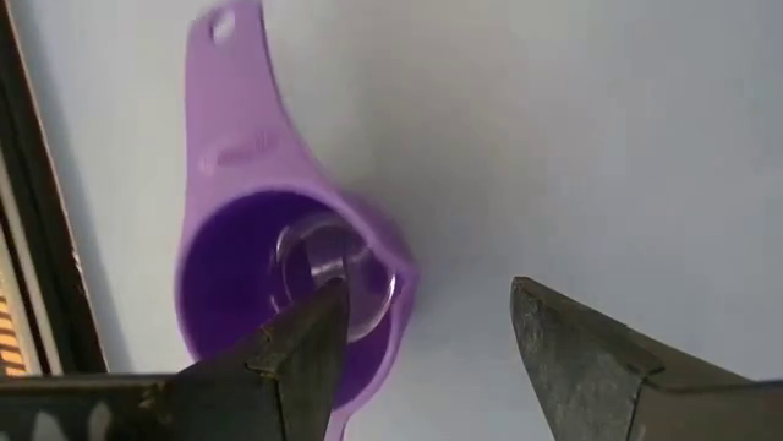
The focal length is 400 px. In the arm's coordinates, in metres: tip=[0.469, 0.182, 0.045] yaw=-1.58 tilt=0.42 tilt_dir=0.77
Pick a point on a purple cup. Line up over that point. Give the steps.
Purple cup: pixel (284, 272)
Spot straight below the gripper: (451, 272)
Error right in the image ~ -0.061 m
Error up in the image ~ -0.002 m
Image right, in the arm's axes = (cos(yaw), sin(yaw)) = (cos(-1.58), sin(-1.58)) = (-0.009, -1.000)
Image up, in the arm's axes = (-sin(yaw), cos(yaw)) = (1.000, -0.009)
Move = error right * image right + error up * image up = -0.061 * (-0.009, -1.000) + (-0.002) * (1.000, -0.009) = (-0.001, 0.061) m
New position = tip + move = (0.469, 0.182) + (-0.001, 0.061) = (0.468, 0.243) m
Distance to move = sqrt((-0.001)**2 + 0.061**2) = 0.061 m
Lined up before moving (within 0.02 m)? 0.061 >= 0.02, so no
